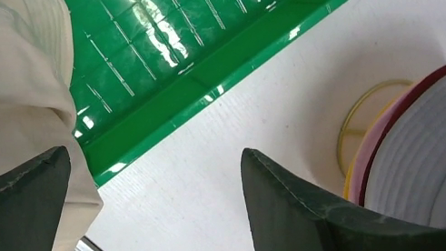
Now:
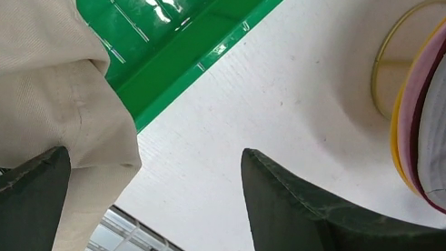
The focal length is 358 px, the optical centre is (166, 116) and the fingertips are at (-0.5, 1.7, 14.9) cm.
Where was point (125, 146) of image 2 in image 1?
[89, 190]
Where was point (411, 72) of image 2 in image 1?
[365, 138]
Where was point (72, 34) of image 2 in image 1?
[48, 85]
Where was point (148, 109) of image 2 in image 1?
[128, 154]
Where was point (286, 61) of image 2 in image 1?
[258, 123]
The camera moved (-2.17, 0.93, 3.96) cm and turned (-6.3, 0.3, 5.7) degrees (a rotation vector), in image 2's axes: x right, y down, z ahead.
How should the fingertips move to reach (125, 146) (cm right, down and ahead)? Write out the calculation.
Match in image 1: (89, 190)
Lens distortion: small
With the camera's turn undone = (89, 190) rotated by (6.3, -0.3, -5.7) degrees = (94, 157)
Shift in x = 94 - 125 = -31 px
Pixels from centre = 94 - 166 = -72 px
Depth = (focal length × move right - pixels from centre × move ahead) / shift = (358 × (-2.17) - (-72) × 3.96) / (-31) = (-776.86 - (-285.12)) / (-31) = -491.74 / (-31) = 15.9 cm
Right of the camera = (x - centre x) × depth / focal length = (125 - 166) × 15.9 / 358 = -1.8 cm
Down from the camera = (y - centre y) × depth / focal length = (146 - 116) × 15.9 / 358 = 1.3 cm
Offset = (right, down, depth) - fingertips = (-1.8, 1.3, 15.9) - (-0.5, 1.7, 14.9) = (-1.3, -0.4, 1.0) cm
Between the fingers? maybe
